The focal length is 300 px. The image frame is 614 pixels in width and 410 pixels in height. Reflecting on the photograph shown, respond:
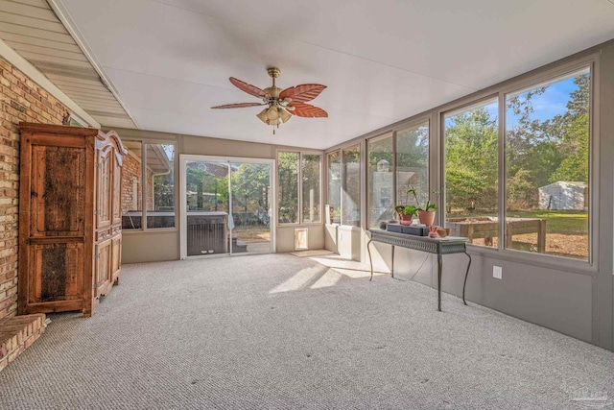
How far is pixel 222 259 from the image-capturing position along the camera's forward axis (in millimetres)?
5750

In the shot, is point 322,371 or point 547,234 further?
point 547,234

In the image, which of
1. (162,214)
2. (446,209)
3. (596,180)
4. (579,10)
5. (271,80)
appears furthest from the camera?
(162,214)

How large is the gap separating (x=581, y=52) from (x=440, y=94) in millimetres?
1248

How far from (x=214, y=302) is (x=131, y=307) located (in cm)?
85

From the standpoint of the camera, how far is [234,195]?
6070 mm

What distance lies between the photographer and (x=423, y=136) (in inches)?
166

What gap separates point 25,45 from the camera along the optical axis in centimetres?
254

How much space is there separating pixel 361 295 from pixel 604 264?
7.26ft

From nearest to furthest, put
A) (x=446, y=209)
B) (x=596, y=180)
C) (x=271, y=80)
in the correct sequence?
(x=596, y=180)
(x=271, y=80)
(x=446, y=209)

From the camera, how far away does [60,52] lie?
2.65 m

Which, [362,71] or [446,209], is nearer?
[362,71]

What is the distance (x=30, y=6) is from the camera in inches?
80.2

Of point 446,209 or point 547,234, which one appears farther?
point 446,209

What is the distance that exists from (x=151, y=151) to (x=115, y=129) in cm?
67

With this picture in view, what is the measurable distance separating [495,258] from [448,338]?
1204mm

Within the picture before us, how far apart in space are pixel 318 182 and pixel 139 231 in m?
3.81

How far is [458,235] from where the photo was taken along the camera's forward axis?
372 centimetres

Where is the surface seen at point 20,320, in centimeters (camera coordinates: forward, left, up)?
(248, 238, -96)

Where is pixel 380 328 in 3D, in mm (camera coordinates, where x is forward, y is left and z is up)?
(2689, -662, -1116)

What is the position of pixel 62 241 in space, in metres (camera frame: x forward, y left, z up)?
(2.84, 2.33, -0.35)

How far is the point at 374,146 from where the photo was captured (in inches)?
211

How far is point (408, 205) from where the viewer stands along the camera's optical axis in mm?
4531
